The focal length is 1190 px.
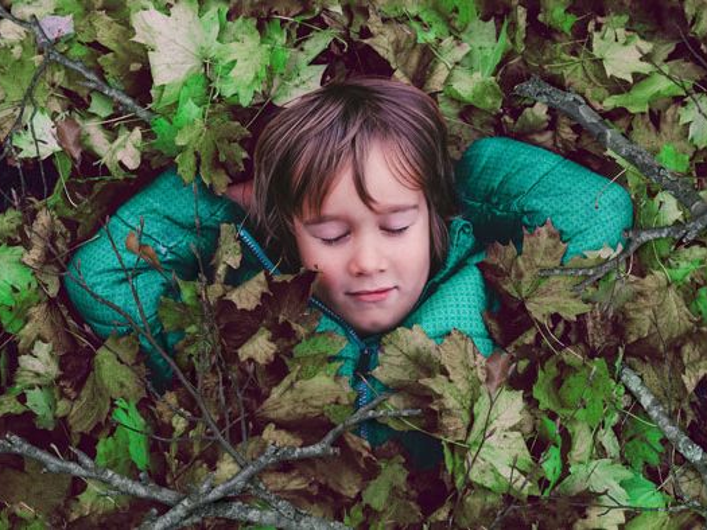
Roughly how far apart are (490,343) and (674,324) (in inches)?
17.6

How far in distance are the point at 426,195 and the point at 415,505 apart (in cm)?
67

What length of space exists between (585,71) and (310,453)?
1117mm

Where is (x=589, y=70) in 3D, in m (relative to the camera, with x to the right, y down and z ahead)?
(0.56, -0.46, 2.80)

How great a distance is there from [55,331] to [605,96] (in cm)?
138

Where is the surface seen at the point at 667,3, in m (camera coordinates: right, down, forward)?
(0.75, -0.63, 2.85)

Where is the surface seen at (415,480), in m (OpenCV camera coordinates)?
(0.14, 0.47, 2.60)

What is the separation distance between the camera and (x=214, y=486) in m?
2.48

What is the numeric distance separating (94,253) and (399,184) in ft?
2.30

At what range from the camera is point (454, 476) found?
101 inches

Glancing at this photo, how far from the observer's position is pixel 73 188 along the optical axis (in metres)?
2.72

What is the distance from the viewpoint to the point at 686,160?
2796mm

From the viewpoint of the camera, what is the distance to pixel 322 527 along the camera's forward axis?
2.47 metres

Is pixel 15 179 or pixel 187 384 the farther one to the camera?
pixel 15 179

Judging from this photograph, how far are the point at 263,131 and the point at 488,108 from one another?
0.52 m

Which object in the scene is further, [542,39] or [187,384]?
[542,39]

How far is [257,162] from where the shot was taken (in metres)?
2.56

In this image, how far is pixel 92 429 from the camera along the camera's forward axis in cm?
265

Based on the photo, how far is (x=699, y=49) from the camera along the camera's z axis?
287 cm

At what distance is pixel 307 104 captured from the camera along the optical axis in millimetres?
2532
